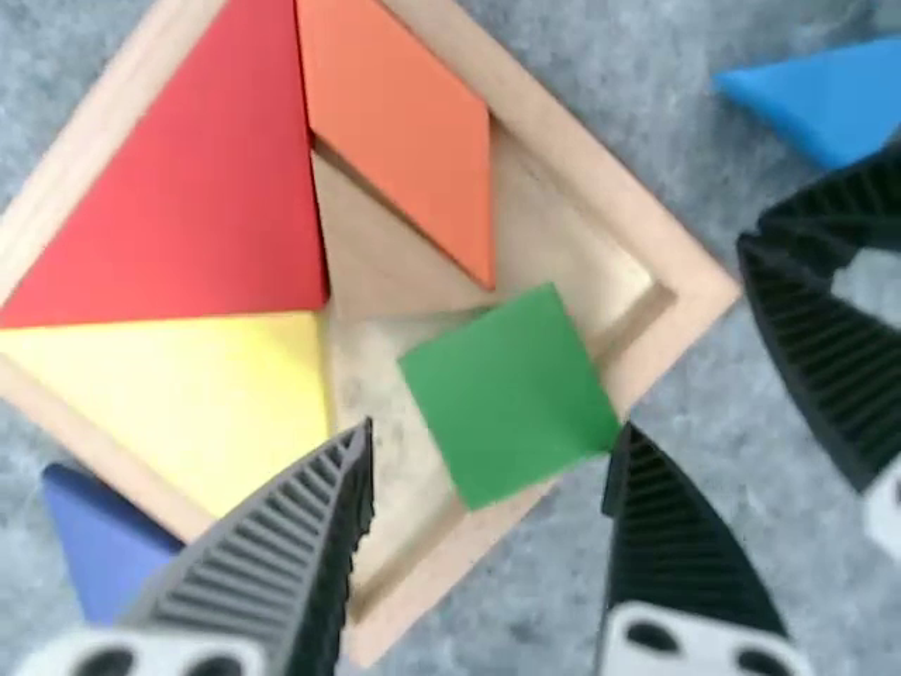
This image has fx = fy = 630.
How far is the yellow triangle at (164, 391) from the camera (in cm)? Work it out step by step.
Actual size: about 3.7 cm
Opposite edges: (160, 322), (170, 484)
Apparent size = sqrt((170 - 160)^2 + (484 - 322)^2) = 162 px
Distance from the camera = focal length * actual size / apparent size = 630 * 3.7 / 162 = 14.4 cm
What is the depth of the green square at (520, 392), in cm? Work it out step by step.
Actual size: about 3.6 cm
Opposite edges: (432, 435), (591, 359)
Apparent size = sqrt((591 - 432)^2 + (435 - 359)^2) = 176 px
Distance from the camera = focal length * actual size / apparent size = 630 * 3.6 / 176 = 12.9 cm
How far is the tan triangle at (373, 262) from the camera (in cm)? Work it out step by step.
Actual size: about 2.3 cm
Opposite edges: (335, 309), (406, 223)
Apparent size = sqrt((406 - 335)^2 + (309 - 223)^2) = 112 px
Distance from the camera = focal length * actual size / apparent size = 630 * 2.3 / 112 = 12.9 cm
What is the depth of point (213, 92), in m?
0.119
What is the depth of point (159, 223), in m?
0.126
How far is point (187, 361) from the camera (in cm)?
13.5
